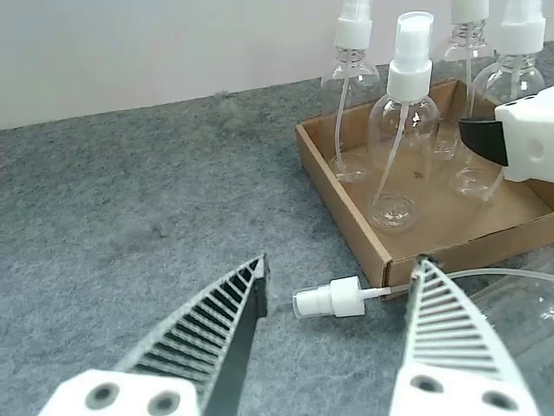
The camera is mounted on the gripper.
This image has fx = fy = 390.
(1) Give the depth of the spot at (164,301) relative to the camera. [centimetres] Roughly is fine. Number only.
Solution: 26
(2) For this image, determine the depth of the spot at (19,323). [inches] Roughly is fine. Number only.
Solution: 11
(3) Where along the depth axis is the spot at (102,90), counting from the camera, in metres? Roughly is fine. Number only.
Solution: 0.43
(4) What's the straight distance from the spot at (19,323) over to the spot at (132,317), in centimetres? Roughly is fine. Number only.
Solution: 8
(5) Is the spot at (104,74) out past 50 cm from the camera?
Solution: nope
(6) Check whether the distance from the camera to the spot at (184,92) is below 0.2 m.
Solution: nope
